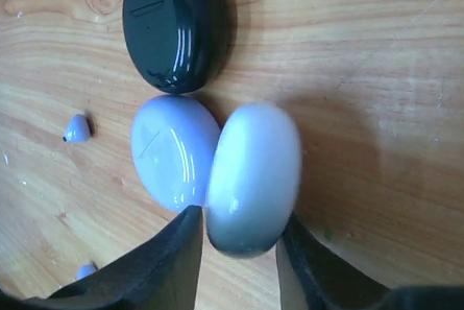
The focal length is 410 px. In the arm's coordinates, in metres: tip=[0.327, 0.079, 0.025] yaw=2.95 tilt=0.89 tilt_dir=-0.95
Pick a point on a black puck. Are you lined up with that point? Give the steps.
Black puck: pixel (177, 23)
Going straight down, the gripper lands at: (262, 207)
Gap right in the image ≈ -0.018 m
Gap up in the image ≈ 0.068 m
Image right, in the arm's axes = (cos(yaw), sin(yaw)) = (cos(2.95), sin(2.95)) = (-0.982, 0.190)
Image up, in the arm's axes = (-sin(yaw), cos(yaw)) = (-0.190, -0.982)
Move = gap right × image right + gap up × image up = -0.018 × (-0.982, 0.190) + 0.068 × (-0.190, -0.982) = (0.005, -0.070) m
Goal = tip + move = (0.327, 0.079) + (0.005, -0.070) = (0.332, 0.009) m
Distance to move = √(0.005² + (-0.070)²) = 0.070 m
Lined up (within 0.02 m)? 0.070 ≥ 0.02, so no
